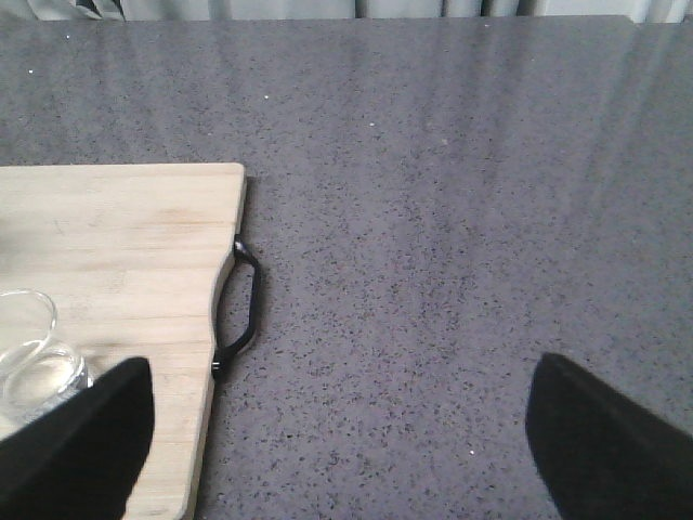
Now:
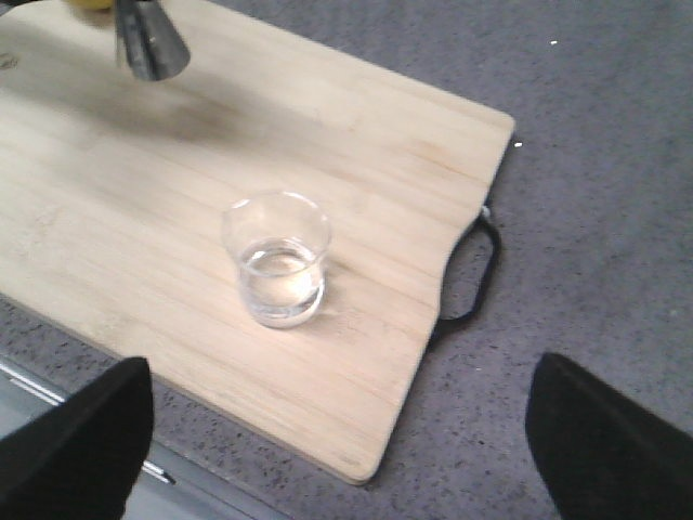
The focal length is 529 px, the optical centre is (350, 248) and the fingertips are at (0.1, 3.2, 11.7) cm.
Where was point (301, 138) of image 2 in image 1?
[43, 251]
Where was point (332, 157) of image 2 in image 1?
[79, 255]
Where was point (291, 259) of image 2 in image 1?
[50, 360]
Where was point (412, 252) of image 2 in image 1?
[176, 305]
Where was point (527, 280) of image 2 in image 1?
[294, 285]
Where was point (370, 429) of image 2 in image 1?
[171, 474]
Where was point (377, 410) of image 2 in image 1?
[173, 454]
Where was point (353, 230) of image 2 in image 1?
[114, 309]
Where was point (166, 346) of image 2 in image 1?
out of view
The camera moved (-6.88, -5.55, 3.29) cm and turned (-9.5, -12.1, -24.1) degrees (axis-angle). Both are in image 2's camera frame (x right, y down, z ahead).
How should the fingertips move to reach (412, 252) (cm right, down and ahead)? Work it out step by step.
Match in image 1: (176, 305)
Lens distortion: small
Without the rotation = (176, 305) rotated by (9.5, 12.1, 24.1) degrees = (300, 168)
Parallax in x = 300 - 412 = -112 px
Pixels from centre = 300 - 350 = -50 px
Depth = (focal length · move right - pixels from centre · move ahead) / parallax = (529 · (-6.88) - (-50) · 3.29) / (-112) = (-3639.52 - (-164.5)) / (-112) = -3475.02 / (-112) = 31.0 cm
Right of the camera = (x - centre x) · depth / focal length = (412 - 350) · 31.0 / 529 = 3.6 cm
Down from the camera = (y - centre y) · depth / focal length = (252 - 248) · 31.0 / 529 = 0.2 cm
Offset = (right, down, depth) - fingertips = (3.6, 0.2, 31.0) - (0.1, 3.2, 11.7) = (3.5, -3.0, 19.3) cm
Between the fingers? no
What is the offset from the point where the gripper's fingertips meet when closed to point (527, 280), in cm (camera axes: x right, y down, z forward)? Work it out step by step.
Match in image 1: (294, 285)
Lens distortion: small
Without the rotation = (294, 285) rotated by (9.5, 12.1, 24.1) degrees = (411, 196)
Parallax in x = 411 - 527 = -116 px
Pixels from centre = 411 - 350 = 61 px
Depth = (focal length · move right - pixels from centre · move ahead) / parallax = (529 · (-6.88) - 61 · 3.29) / (-116) = (-3639.52 - 200.69) / (-116) = -3840.21 / (-116) = 33.1 cm
Right of the camera = (x - centre x) · depth / focal length = (527 - 350) · 33.1 / 529 = 11.1 cm
Down from the camera = (y - centre y) · depth / focal length = (280 - 248) · 33.1 / 529 = 2.0 cm
Offset = (right, down, depth) - fingertips = (11.1, 2.0, 33.1) - (0.1, 3.2, 11.7) = (11.0, -1.2, 21.4) cm
Between the fingers? no
